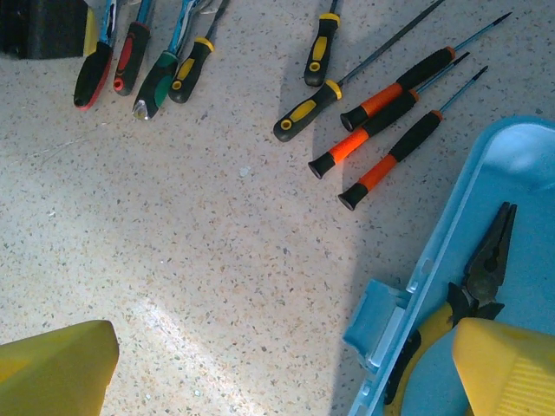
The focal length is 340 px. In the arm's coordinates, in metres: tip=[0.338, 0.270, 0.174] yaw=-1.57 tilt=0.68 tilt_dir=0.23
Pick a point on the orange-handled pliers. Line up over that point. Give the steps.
Orange-handled pliers: at (486, 264)
Spot straight below the gripper: (323, 302)
Gap right in the image ≈ 0.107 m
Gap up in the image ≈ 0.024 m
Image right, in the arm's axes = (cos(yaw), sin(yaw)) = (cos(-1.57), sin(-1.57)) = (0.001, -1.000)
Image up, in the arm's axes = (-sin(yaw), cos(yaw)) = (1.000, 0.001)
Move = gap right · image right + gap up · image up = 0.107 · (0.001, -1.000) + 0.024 · (1.000, 0.001) = (0.024, -0.107) m
Goal = tip + move = (0.338, 0.270) + (0.024, -0.107) = (0.362, 0.163) m
Distance to move = √(0.024² + (-0.107)²) = 0.110 m
Lined up already (within 0.02 m)? 0.110 ≥ 0.02, so no
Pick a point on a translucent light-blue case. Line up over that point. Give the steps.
Translucent light-blue case: at (520, 164)
Spot straight below the gripper: (323, 302)
Gap right in the image ≈ 0.132 m
Gap up in the image ≈ 0.087 m
Image right, in the arm's axes = (cos(yaw), sin(yaw)) = (cos(-1.57), sin(-1.57)) = (0.001, -1.000)
Image up, in the arm's axes = (-sin(yaw), cos(yaw)) = (1.000, 0.001)
Move = gap right · image right + gap up · image up = 0.132 · (0.001, -1.000) + 0.087 · (1.000, 0.001) = (0.087, -0.132) m
Goal = tip + move = (0.338, 0.270) + (0.087, -0.132) = (0.425, 0.138) m
Distance to move = √(0.087² + (-0.132)²) = 0.158 m
Lined up already (within 0.02 m)? 0.158 ≥ 0.02, so no
